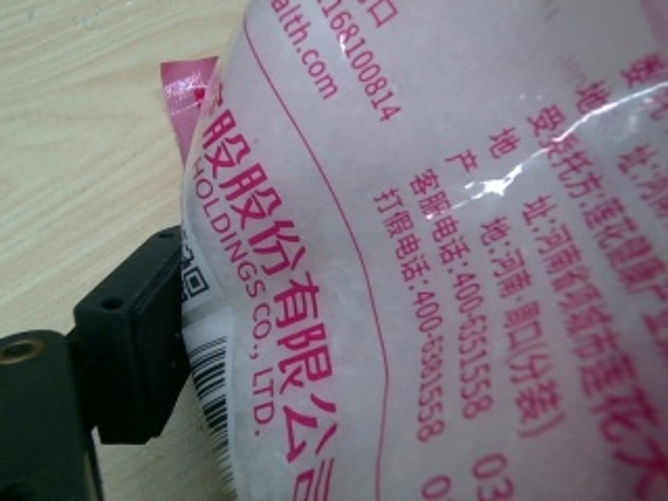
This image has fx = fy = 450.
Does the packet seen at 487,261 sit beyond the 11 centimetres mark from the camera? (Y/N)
N
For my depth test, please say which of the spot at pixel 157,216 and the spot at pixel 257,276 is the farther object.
the spot at pixel 157,216
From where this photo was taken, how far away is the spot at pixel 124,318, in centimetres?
7.0 centimetres
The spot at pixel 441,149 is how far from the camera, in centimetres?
6.7 centimetres
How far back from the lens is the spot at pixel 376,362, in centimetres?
6.2 centimetres
